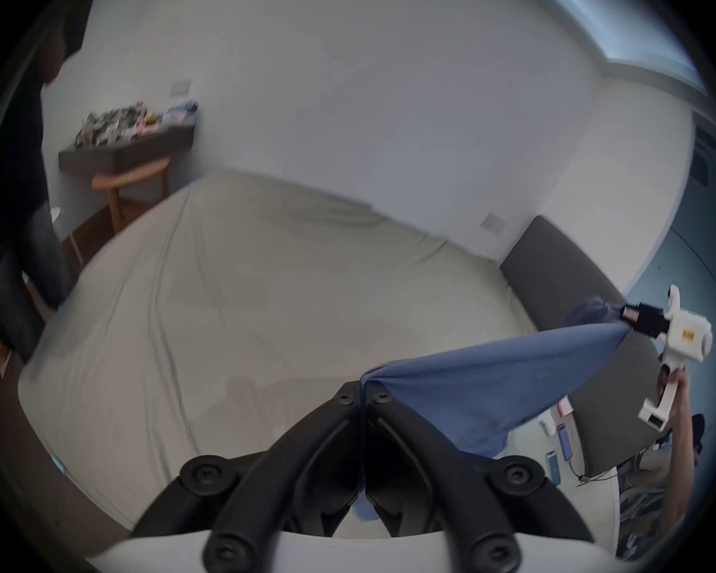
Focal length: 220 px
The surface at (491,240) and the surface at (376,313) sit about 1.193 meters from each other.
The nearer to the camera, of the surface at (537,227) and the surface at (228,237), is the surface at (228,237).
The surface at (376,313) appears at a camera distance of 0.673 meters.
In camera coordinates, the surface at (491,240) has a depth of 1.361 meters.
